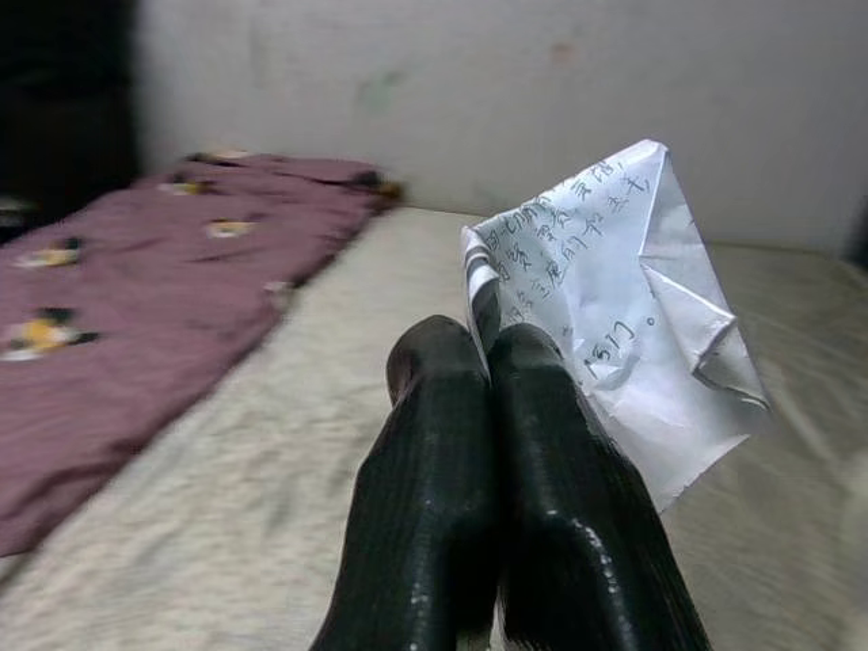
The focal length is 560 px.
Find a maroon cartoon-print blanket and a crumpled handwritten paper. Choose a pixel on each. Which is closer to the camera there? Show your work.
Maroon cartoon-print blanket: pixel (122, 292), depth ≈ 90.0 cm
Crumpled handwritten paper: pixel (617, 307), depth ≈ 12.5 cm
Compare the depths: 12.5 < 90.0
Answer: crumpled handwritten paper
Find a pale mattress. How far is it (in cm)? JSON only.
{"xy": [244, 502], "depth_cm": 57.2}
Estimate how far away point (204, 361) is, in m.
0.754
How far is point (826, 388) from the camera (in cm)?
79.9
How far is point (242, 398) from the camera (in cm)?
71.9
